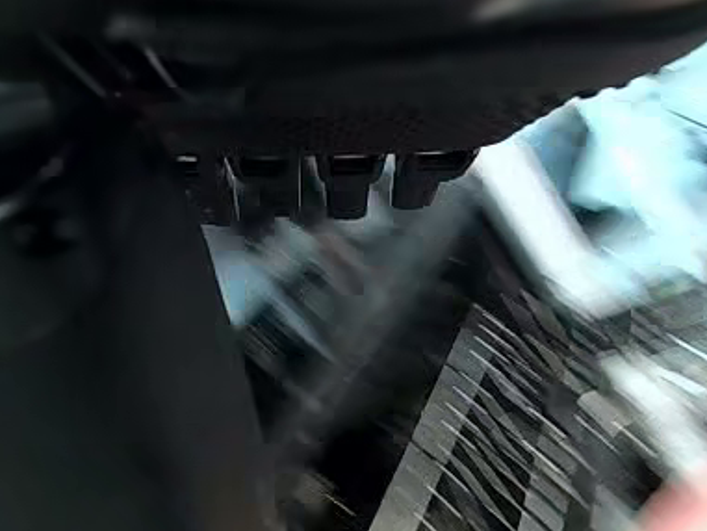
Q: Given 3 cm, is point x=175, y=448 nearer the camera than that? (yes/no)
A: No
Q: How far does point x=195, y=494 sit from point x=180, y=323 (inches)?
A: 0.8
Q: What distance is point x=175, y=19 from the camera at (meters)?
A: 0.048
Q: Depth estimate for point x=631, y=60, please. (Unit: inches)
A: 2.3
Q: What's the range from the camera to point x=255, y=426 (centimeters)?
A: 7.8
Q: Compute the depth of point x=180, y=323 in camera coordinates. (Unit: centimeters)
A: 6.1
